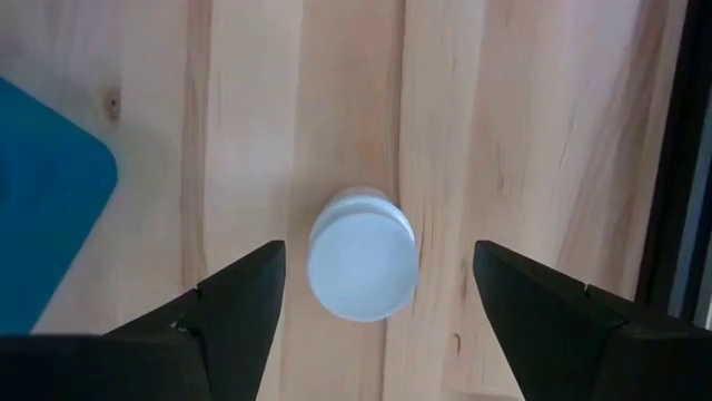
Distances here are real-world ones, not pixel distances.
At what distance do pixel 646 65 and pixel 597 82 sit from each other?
0.083 ft

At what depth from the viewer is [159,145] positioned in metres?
0.18

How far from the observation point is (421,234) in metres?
0.19

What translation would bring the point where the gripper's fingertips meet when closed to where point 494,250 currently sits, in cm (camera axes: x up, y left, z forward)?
(0.5, -2.8, -1.0)

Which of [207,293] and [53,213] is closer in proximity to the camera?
[207,293]

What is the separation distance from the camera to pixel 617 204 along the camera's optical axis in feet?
0.61

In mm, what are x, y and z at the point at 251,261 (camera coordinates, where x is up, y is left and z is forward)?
(-15, 25, 88)

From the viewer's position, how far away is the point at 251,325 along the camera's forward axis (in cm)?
7.8

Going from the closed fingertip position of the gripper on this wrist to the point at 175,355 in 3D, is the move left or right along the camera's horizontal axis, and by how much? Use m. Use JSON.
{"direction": "left", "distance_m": 0.035}

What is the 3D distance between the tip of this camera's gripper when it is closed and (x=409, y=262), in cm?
0.8

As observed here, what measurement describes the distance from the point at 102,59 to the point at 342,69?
0.389 ft

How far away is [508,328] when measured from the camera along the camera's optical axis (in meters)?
0.09

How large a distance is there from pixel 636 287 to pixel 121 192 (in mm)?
273

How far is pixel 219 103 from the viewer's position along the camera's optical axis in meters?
0.18

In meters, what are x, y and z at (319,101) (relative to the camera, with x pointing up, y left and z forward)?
(0.049, 0.017, 0.180)

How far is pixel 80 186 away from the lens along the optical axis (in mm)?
183

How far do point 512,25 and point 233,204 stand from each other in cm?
16.5

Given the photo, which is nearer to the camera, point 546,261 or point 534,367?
point 534,367

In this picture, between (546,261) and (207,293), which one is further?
(546,261)

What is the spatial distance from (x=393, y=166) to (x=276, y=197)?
61 millimetres

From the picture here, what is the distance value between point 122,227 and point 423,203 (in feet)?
0.51

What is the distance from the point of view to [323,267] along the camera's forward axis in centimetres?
11.3

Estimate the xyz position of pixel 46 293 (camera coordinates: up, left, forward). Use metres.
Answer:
(-0.049, 0.162, 0.189)

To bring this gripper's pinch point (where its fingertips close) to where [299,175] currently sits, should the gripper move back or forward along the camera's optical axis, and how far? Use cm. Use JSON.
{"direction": "forward", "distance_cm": 7.4}

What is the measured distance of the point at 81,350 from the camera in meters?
0.03
